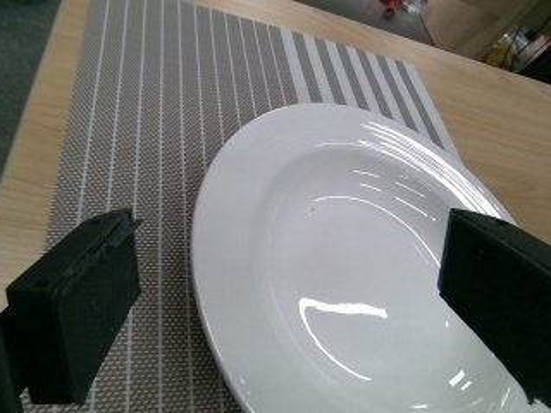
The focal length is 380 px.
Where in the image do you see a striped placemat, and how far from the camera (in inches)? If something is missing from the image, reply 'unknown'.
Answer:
[150, 104], 8.9 inches
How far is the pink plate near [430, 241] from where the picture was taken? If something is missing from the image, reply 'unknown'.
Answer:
unknown
